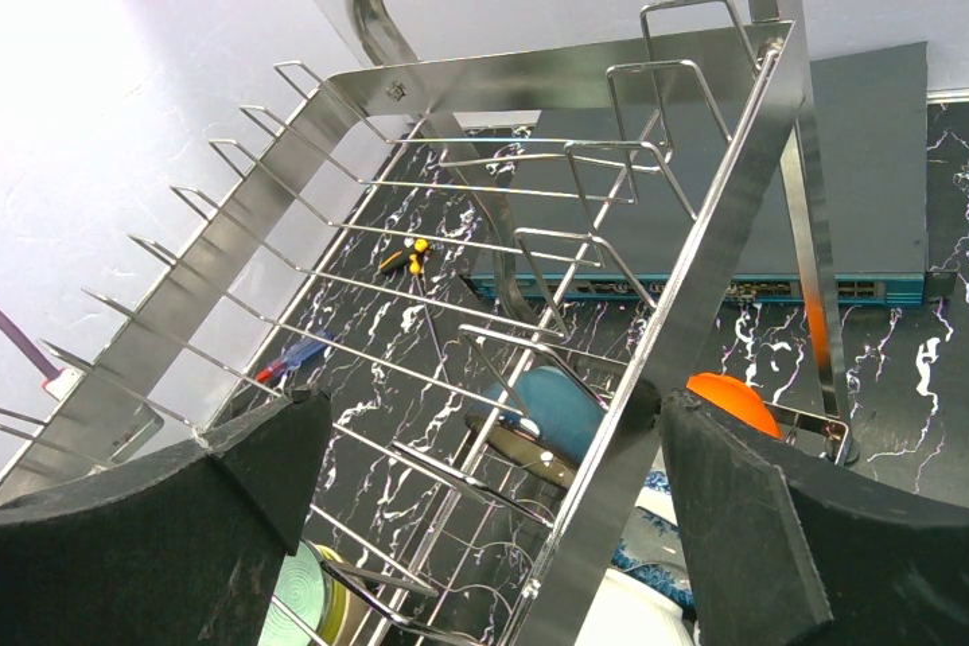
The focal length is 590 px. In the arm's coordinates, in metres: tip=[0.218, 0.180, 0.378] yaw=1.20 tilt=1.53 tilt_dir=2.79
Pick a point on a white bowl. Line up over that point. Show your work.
White bowl: at (633, 615)
Spot straight below the gripper: (740, 634)
Gap right in the picture ≈ -0.040 m
Gap up in the picture ≈ -0.005 m (as if seen from straight overhead; perspective puts the point's pixel above the landing spot)
Picture right, in the arm's axes = (cos(yaw), sin(yaw)) = (cos(1.20), sin(1.20)) = (0.362, 0.932)
Picture up, in the arm's axes = (-sin(yaw), cos(yaw)) = (-0.932, 0.362)
Move = gap right * picture right + gap up * picture up = -0.040 * (0.362, 0.932) + (-0.005) * (-0.932, 0.362) = (-0.010, -0.039) m
New position = tip + move = (0.218, 0.180) + (-0.010, -0.039) = (0.208, 0.141) m
Length of the move = sqrt((-0.010)^2 + (-0.039)^2) = 0.040 m
Lined up already (within 0.02 m)? 0.040 >= 0.02, so no
